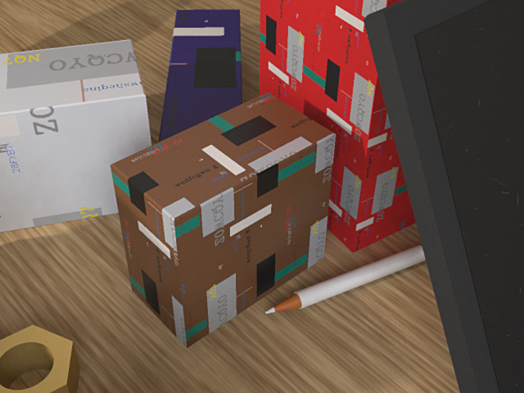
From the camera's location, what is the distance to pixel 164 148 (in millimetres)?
305

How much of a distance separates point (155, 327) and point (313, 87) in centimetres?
14.5

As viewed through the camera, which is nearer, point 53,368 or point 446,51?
point 446,51

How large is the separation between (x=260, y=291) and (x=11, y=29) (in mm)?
365

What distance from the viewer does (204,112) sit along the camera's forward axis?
408 mm

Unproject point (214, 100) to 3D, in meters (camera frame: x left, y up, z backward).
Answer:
(0.029, 0.060, -0.419)

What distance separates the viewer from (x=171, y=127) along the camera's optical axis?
396 millimetres

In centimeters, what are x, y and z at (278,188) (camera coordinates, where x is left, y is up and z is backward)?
(-0.8, 0.4, -30.7)

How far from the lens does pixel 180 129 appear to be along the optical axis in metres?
0.394

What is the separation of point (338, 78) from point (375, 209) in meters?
0.076

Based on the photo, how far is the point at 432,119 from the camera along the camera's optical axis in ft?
0.625

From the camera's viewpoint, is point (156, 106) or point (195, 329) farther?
point (156, 106)

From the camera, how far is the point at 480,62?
0.200 meters

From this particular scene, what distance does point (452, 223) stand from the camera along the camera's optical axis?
7.84 inches

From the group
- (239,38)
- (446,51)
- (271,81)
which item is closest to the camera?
(446,51)

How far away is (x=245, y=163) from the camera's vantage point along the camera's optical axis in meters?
0.297

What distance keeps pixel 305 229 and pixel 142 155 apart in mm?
93
